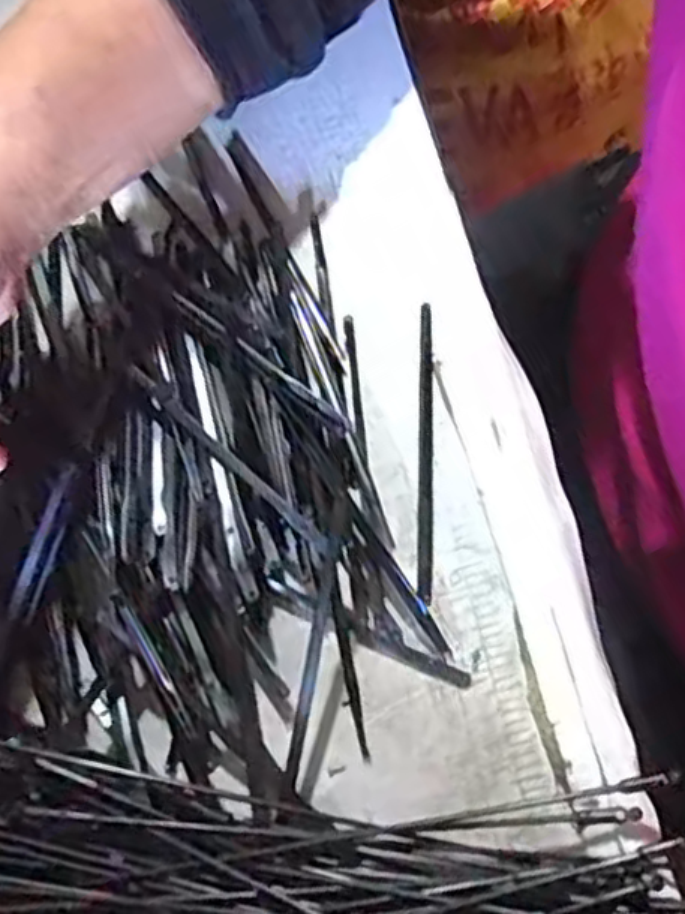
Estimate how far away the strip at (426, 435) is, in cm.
29.1
